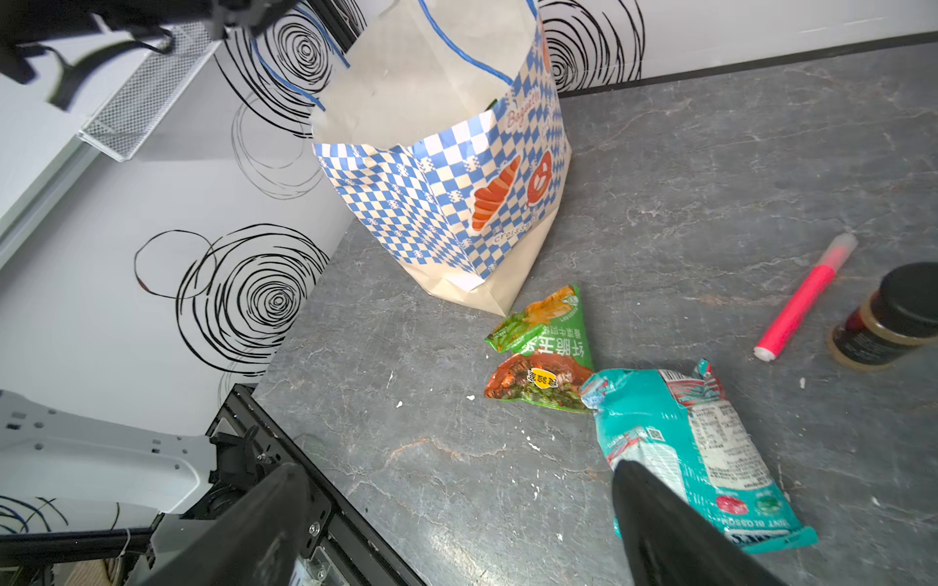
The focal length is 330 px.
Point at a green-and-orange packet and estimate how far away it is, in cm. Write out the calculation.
Position in the image: (548, 367)
Edges: (491, 345), (589, 348)
Span in the image = √((589 − 491)² + (348 − 345)²) = 98 px
Physical span ≈ 10.4 cm
Distance from the camera = focal length × physical span / span in the image = 330 × 10.4 / 98 = 35.0 cm
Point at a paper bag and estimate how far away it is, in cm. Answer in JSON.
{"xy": [441, 139], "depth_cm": 25.4}
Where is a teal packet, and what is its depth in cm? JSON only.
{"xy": [669, 424], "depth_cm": 27.2}
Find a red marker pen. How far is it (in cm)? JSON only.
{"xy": [770, 346], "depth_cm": 29.2}
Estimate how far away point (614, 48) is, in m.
0.534
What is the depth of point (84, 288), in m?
0.517
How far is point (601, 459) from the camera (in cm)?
32.9
